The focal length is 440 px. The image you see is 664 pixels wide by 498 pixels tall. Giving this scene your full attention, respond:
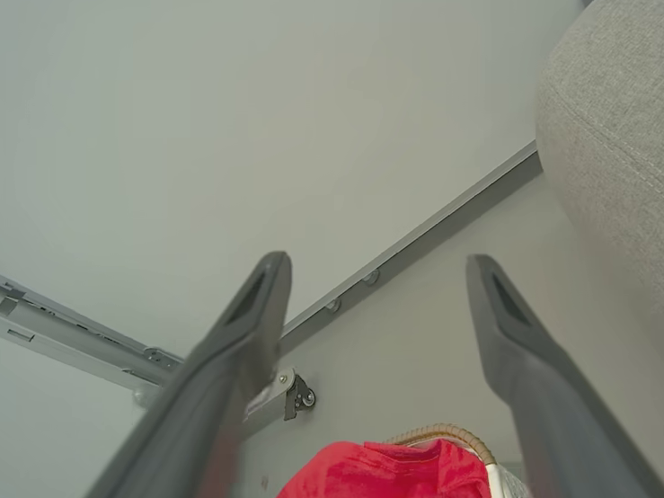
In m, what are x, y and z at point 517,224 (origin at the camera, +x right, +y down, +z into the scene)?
(0.302, -0.039, 0.693)

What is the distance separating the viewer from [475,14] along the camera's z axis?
0.545 m

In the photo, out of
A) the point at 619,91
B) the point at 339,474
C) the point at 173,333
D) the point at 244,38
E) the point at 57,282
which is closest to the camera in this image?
the point at 619,91

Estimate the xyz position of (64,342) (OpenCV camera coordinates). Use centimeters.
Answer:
(-45.6, 15.9, 78.3)

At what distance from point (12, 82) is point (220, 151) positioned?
0.879 feet

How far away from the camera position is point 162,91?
0.590 metres

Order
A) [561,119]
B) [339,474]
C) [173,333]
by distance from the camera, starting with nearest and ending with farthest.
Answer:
[561,119] < [339,474] < [173,333]

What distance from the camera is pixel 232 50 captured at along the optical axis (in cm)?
56.2

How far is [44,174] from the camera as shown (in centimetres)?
65.5

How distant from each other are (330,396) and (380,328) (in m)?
0.152

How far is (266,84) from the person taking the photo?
0.592 meters

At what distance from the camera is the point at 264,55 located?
1.863 feet

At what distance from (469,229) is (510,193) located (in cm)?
9.4

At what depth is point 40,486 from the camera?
24.20 inches

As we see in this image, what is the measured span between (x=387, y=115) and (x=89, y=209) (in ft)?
1.572

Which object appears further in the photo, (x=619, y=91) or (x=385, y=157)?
(x=385, y=157)

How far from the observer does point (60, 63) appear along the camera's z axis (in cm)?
55.8

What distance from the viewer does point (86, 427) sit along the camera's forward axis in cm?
70.2

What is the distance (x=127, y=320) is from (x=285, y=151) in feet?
1.528

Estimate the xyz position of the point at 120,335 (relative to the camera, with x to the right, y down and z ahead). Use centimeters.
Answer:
(-40.3, 16.6, 87.5)

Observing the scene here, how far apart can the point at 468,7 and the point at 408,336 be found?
0.503m

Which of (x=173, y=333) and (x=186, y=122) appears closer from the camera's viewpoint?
(x=186, y=122)

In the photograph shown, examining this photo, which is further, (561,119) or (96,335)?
(96,335)
